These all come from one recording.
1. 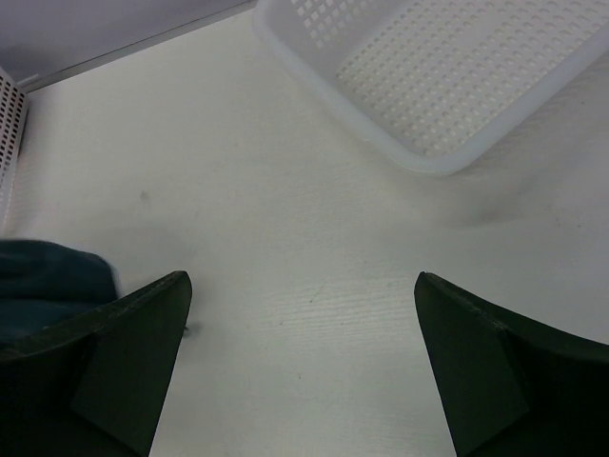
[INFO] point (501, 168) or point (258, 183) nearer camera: point (501, 168)
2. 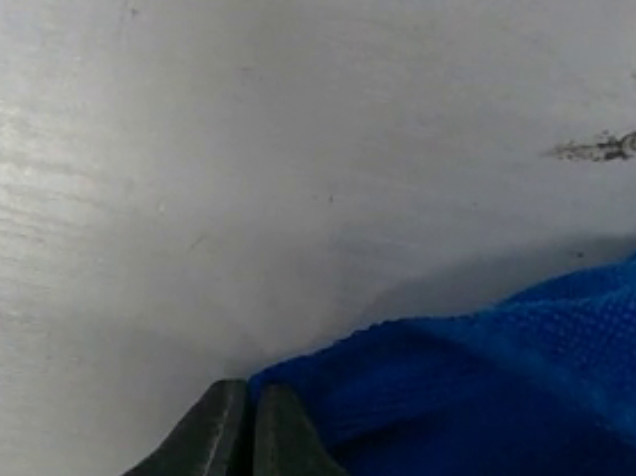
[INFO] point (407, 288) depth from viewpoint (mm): 152
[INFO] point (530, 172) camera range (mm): 151
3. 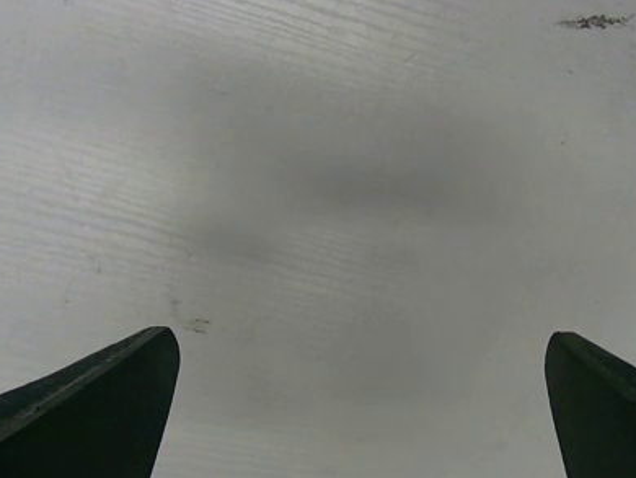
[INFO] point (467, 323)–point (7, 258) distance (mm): 177
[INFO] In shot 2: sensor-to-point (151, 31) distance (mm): 132
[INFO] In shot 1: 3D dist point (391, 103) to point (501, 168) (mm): 128
